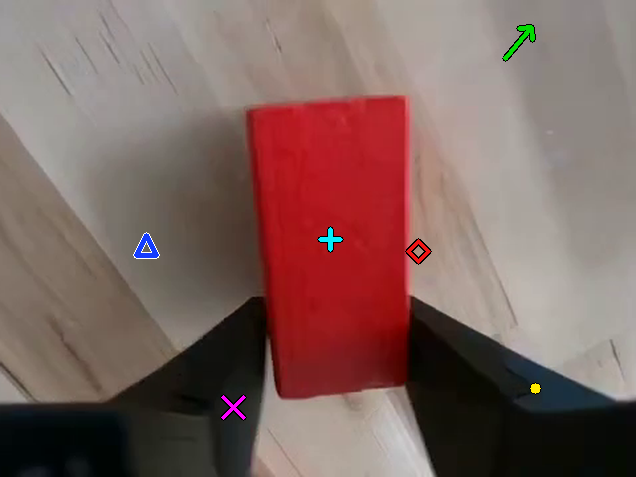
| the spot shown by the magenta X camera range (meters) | 0.07 |
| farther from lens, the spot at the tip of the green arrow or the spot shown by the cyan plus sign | spot at the tip of the green arrow |
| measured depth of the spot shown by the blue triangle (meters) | 0.11 |
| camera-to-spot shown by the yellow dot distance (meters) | 0.06 |
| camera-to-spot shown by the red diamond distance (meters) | 0.12 |
